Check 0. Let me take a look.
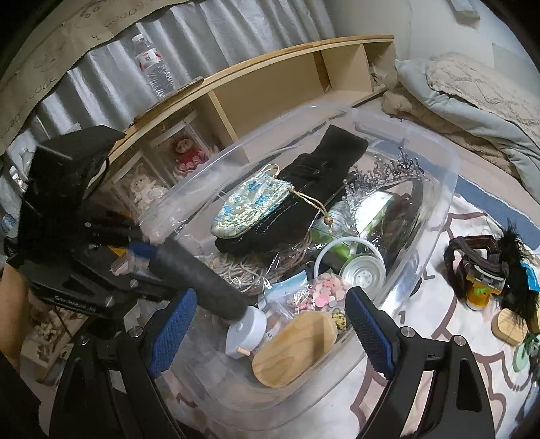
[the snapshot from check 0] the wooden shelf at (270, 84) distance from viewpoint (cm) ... 71.0
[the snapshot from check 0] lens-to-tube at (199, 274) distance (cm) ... 18.1
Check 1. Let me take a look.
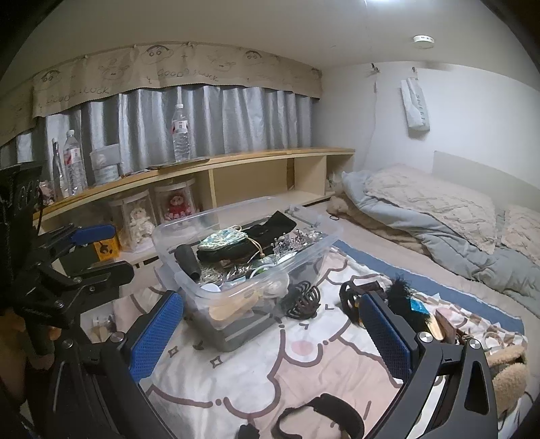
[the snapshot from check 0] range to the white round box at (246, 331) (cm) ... 18.8
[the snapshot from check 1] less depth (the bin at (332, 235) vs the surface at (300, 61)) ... bin at (332, 235)
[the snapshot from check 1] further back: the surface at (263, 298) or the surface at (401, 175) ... surface at (401, 175)
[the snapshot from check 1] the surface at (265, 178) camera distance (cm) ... 121.0
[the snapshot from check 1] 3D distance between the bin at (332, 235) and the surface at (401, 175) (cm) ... 68.8
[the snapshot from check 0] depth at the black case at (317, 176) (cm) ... 27.1
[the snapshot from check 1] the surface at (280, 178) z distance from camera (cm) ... 129.0
